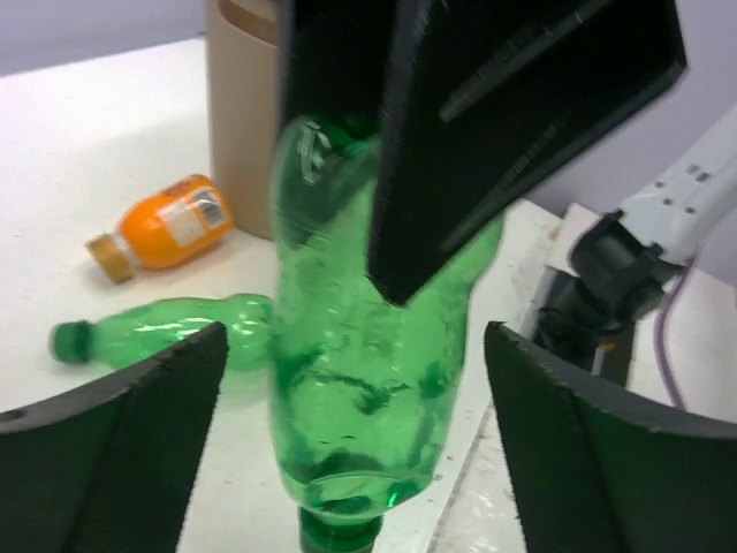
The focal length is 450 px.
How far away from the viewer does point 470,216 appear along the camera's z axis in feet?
0.307

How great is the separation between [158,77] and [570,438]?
0.751 m

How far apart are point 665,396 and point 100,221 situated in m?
0.622

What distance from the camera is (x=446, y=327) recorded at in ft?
0.365

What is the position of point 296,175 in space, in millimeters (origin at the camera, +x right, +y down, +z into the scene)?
(-18, -24, 101)

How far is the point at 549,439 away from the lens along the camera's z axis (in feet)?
0.311

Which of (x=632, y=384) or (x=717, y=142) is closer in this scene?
(x=717, y=142)

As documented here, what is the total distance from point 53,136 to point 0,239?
0.173 meters

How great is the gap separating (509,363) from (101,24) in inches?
31.82

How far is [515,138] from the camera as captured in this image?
0.094 metres

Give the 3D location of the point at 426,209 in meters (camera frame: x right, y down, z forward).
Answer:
(0.010, -0.014, 0.088)

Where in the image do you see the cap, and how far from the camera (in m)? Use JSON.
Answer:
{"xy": [340, 536], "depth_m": 0.155}

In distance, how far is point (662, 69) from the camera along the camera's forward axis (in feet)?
0.298

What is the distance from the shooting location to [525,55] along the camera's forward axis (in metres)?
0.087

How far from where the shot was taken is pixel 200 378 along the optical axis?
128 mm

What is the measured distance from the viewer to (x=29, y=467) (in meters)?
0.066

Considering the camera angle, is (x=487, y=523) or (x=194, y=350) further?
(x=487, y=523)

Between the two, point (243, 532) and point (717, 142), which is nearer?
point (243, 532)
